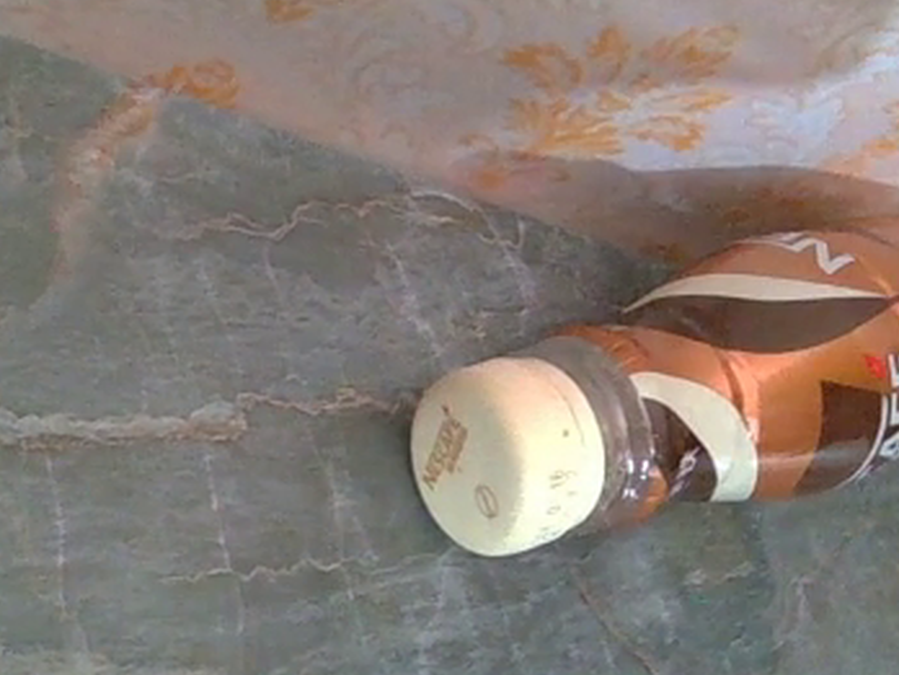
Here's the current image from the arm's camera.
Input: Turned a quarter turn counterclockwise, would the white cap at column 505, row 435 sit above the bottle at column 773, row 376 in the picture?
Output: no
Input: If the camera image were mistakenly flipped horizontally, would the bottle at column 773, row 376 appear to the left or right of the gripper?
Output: left
